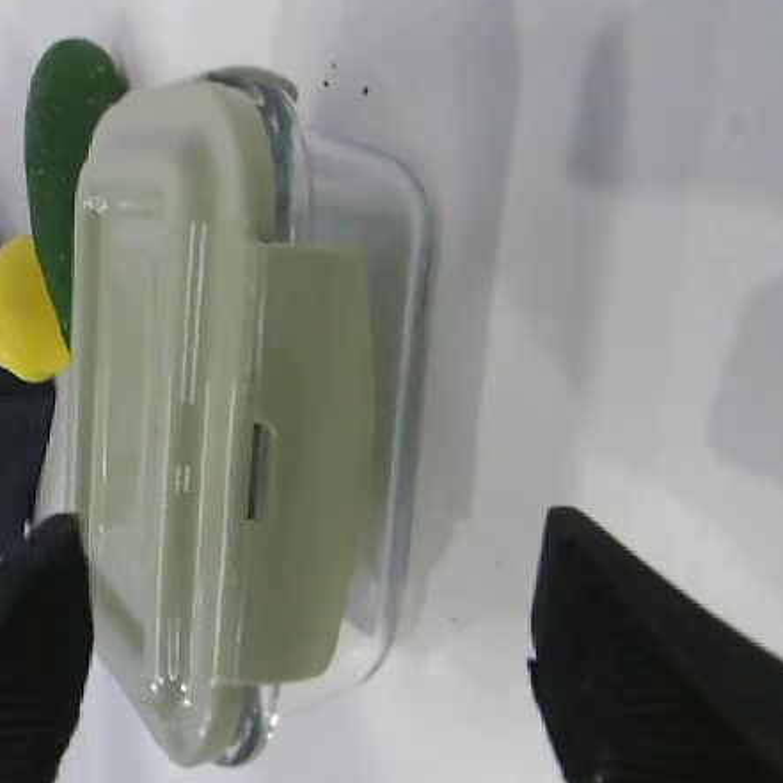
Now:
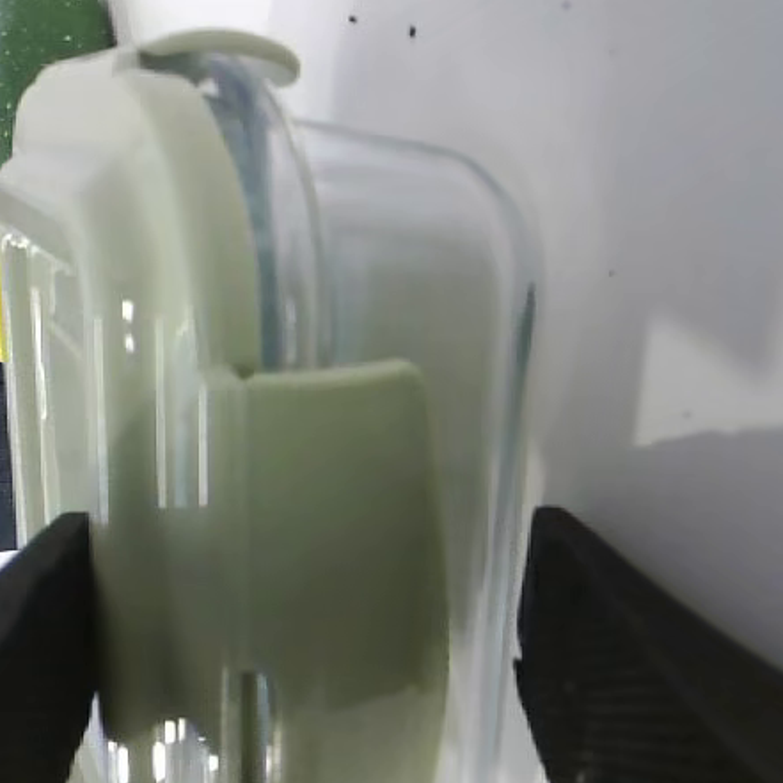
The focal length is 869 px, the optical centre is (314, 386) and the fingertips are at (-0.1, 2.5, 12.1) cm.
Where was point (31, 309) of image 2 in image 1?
[100, 261]
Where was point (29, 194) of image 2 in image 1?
[115, 170]
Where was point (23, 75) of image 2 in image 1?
[58, 126]
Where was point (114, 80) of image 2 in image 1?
[198, 87]
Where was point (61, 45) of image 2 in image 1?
[86, 107]
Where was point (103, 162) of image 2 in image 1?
[189, 134]
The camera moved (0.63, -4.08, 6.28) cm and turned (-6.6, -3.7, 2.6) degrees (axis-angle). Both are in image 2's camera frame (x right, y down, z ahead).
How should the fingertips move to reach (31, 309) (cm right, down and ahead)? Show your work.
Same point in image 1: (100, 261)
Lens distortion: small
Without the rotation = (100, 261) rotated by (6.6, 3.7, -2.6) degrees = (147, 168)
Parallax in y = 168 - 309 = -141 px
Pixels from centre = 168 - 386 = -218 px
Depth = (focal length * move down - pixels from centre * move ahead) / parallax = (869 * (-4.08) - (-218) * 6.28) / (-141) = (-3545.52 - (-1369.04)) / (-141) = -2176.48 / (-141) = 15.4 cm
Right of the camera = (x - centre x) * depth / focal length = (31 - 314) * 15.4 / 869 = -5.0 cm
Down from the camera = (y - centre y) * depth / focal length = (309 - 386) * 15.4 / 869 = -1.4 cm
Offset = (right, down, depth) - fingertips = (-5.0, -1.4, 15.4) - (-0.1, 2.5, 12.1) = (-4.9, -3.9, 3.3) cm
Between the fingers? no
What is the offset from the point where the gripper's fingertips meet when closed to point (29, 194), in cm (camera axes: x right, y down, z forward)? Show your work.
Same point in image 1: (115, 170)
Lens distortion: small
Without the rotation = (115, 170) rotated by (6.6, 3.7, -2.6) degrees = (155, 72)
Parallax in x = 155 - 29 = 126 px
Pixels from centre = 155 - 314 = -159 px
Depth = (focal length * move right - pixels from centre * move ahead) / parallax = (869 * 0.63 - (-159) * 6.28) / 126 = (547.47 - (-998.52)) / 126 = 1545.99 / 126 = 12.3 cm
Right of the camera = (x - centre x) * depth / focal length = (29 - 314) * 12.3 / 869 = -4.0 cm
Down from the camera = (y - centre y) * depth / focal length = (194 - 386) * 12.3 / 869 = -2.7 cm
Offset = (right, down, depth) - fingertips = (-4.0, -2.7, 12.3) - (-0.1, 2.5, 12.1) = (-3.9, -5.2, 0.2) cm
Between the fingers? no
